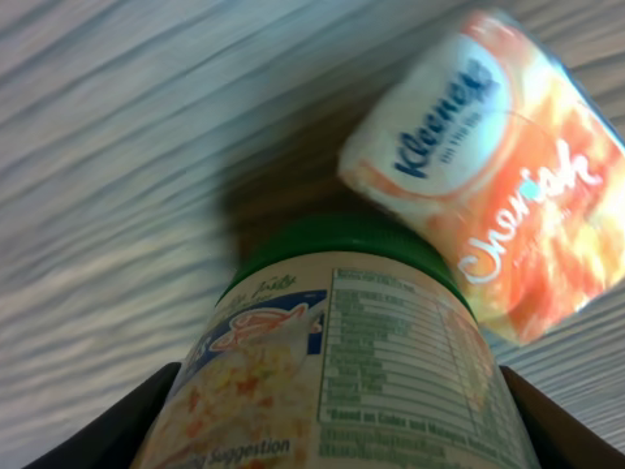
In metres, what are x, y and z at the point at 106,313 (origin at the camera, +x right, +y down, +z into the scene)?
(-0.067, 0.026, 0.144)

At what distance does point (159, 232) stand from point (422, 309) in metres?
0.089

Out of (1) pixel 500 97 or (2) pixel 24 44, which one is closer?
(1) pixel 500 97

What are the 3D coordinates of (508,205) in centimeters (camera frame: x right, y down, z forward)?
(5.1, -0.8, 10.5)

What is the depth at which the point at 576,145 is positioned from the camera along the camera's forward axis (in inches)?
3.90

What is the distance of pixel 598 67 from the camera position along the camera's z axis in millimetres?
111

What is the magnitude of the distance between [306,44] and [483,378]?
0.302 feet

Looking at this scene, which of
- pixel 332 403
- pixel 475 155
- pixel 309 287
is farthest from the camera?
pixel 475 155

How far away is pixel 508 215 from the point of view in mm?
106

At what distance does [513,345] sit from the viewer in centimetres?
14.3

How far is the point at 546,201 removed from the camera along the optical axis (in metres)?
0.105

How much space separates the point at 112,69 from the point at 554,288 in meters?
0.136

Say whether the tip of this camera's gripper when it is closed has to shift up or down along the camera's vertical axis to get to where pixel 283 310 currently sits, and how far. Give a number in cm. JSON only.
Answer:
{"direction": "up", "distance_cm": 2.1}

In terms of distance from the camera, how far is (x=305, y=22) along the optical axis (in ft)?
0.365

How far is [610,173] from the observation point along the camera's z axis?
0.333ft

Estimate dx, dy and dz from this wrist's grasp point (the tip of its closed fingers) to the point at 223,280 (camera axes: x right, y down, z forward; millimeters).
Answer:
(-36, -20, 43)

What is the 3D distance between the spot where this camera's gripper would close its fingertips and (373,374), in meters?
0.037

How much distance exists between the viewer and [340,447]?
0.052 m

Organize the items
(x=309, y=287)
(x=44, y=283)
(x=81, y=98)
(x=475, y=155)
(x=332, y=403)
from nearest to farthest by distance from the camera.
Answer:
(x=332, y=403) < (x=309, y=287) < (x=475, y=155) < (x=81, y=98) < (x=44, y=283)

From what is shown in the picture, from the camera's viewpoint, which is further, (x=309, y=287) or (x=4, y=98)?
(x=4, y=98)

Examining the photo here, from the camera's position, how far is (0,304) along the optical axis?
14.4cm

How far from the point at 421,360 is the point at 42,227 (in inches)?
4.82

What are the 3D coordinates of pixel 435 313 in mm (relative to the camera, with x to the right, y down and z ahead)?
(23, 14, 76)

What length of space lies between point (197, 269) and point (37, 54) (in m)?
0.072

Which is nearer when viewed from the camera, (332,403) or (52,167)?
(332,403)

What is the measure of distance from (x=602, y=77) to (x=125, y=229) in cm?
14.7

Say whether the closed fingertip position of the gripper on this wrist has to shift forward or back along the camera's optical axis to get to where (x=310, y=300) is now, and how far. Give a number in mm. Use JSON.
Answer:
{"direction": "back", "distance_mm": 20}
